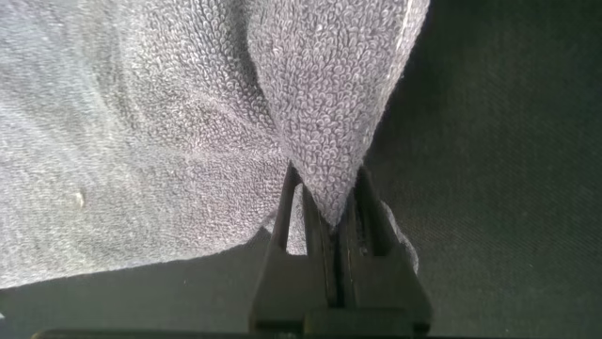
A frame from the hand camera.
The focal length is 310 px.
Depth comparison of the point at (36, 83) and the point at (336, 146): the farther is the point at (36, 83).
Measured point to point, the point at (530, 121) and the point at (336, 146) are 10.8 cm apart.
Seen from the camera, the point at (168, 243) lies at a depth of 19.8 cm.
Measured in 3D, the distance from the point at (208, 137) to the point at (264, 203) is 4.6 cm.
